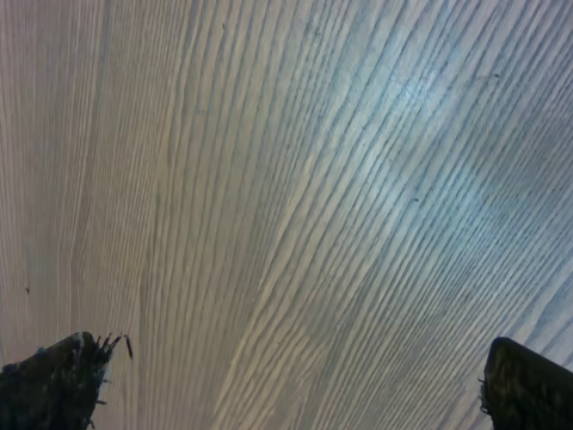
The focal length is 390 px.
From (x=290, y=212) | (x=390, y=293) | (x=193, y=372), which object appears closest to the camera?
(x=390, y=293)

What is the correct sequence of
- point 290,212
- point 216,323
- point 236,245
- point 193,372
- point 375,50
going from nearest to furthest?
point 375,50 → point 290,212 → point 236,245 → point 216,323 → point 193,372

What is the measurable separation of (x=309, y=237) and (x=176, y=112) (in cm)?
14.4

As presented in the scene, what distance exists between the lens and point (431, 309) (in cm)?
25.0

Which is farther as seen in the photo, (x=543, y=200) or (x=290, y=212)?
(x=290, y=212)

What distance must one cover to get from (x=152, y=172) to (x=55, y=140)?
13.1 centimetres

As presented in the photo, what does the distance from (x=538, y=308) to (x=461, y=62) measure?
0.481 feet

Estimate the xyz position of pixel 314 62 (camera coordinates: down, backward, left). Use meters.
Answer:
(-0.095, -0.242, -0.018)

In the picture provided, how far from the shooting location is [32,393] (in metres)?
0.070

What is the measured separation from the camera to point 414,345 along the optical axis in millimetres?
264

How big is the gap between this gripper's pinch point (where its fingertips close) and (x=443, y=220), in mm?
167

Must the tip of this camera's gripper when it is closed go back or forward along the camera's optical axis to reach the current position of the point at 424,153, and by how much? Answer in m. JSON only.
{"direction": "forward", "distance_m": 0.130}

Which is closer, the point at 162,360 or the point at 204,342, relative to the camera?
the point at 204,342

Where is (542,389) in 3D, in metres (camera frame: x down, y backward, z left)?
(0.035, -0.074, -0.051)

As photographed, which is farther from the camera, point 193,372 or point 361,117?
point 193,372

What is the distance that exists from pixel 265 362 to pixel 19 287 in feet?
1.249

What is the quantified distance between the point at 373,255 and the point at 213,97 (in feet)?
0.530

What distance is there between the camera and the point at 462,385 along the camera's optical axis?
10.03 inches

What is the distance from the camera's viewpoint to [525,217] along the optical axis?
0.683 feet

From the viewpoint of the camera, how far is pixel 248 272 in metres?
0.317

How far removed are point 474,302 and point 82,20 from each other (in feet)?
1.217

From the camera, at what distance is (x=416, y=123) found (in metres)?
0.223

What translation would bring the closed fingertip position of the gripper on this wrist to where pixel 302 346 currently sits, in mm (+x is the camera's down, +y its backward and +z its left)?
(72, -218, -10)

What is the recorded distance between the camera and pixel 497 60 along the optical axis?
7.64 inches

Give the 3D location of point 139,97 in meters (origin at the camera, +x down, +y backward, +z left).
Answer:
(-0.097, -0.321, 0.121)

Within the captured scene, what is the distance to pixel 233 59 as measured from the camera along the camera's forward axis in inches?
10.58

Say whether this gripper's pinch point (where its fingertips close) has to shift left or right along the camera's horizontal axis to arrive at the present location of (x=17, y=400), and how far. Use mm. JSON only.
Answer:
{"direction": "left", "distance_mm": 48}
